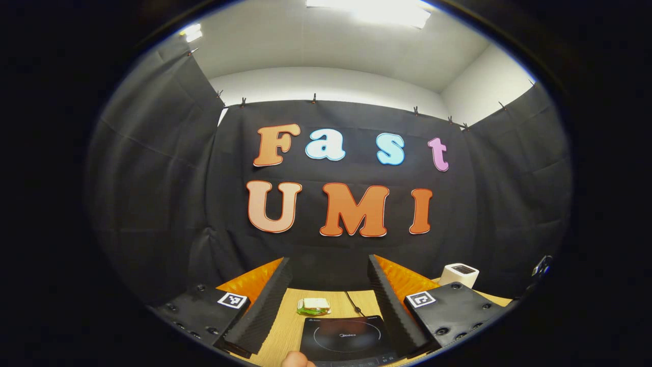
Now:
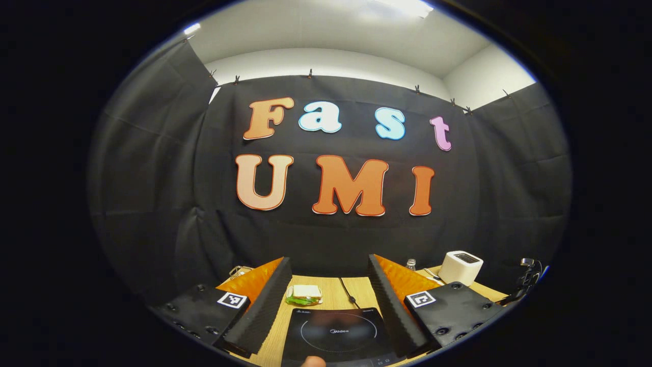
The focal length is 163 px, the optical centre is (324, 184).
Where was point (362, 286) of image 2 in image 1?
[367, 298]
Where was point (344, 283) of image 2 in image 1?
[349, 296]
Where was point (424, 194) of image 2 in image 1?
[423, 214]
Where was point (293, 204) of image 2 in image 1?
[302, 228]
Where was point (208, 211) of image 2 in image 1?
[219, 231]
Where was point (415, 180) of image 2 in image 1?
[415, 202]
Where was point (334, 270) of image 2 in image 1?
[341, 286]
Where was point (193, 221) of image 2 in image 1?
[206, 240]
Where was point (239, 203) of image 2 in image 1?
[251, 226]
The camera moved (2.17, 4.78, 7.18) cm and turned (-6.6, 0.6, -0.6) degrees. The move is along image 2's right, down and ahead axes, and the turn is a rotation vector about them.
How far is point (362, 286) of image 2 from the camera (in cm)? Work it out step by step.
In image 1: (367, 298)
Lens distortion: too large to triangulate
Depth by eye: about 58.2 cm
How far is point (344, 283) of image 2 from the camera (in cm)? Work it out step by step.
In image 1: (349, 296)
Lens distortion: too large to triangulate
Depth by eye: about 61.6 cm
